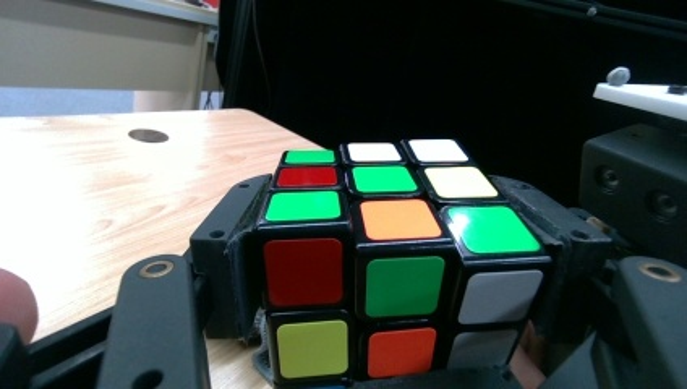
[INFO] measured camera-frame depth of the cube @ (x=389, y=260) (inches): 2.7
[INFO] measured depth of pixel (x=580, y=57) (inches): 37.5
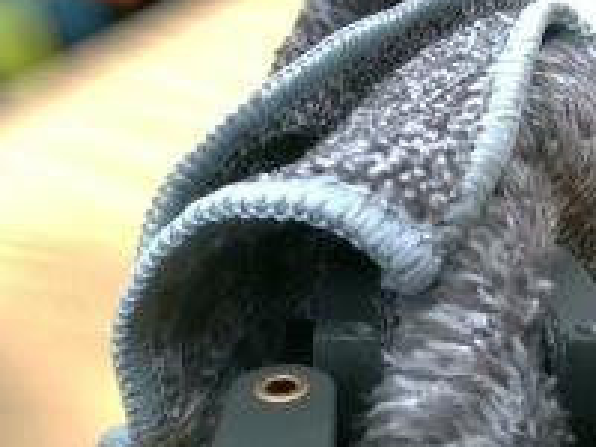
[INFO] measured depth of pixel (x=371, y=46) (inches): 3.8
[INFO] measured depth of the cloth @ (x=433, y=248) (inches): 2.9
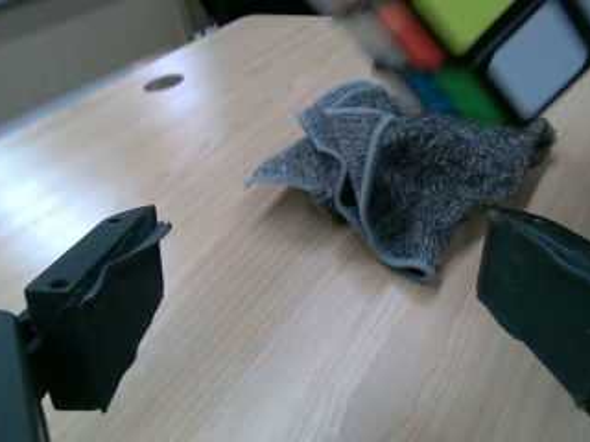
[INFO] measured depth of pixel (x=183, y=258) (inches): 9.2
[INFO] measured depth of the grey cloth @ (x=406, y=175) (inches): 8.2
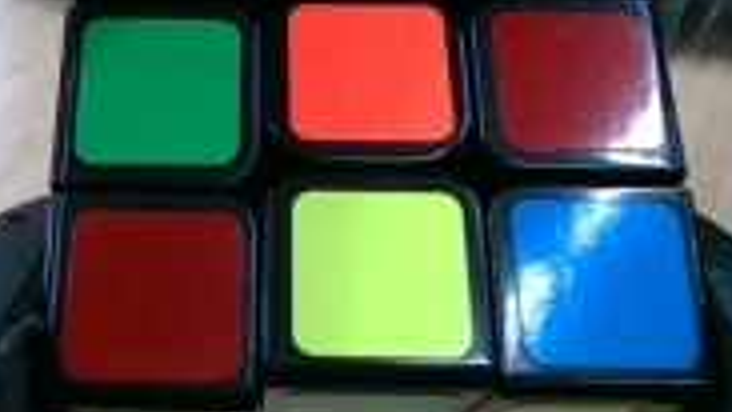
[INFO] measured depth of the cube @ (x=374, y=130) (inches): 3.3
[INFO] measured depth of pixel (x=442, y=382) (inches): 3.0
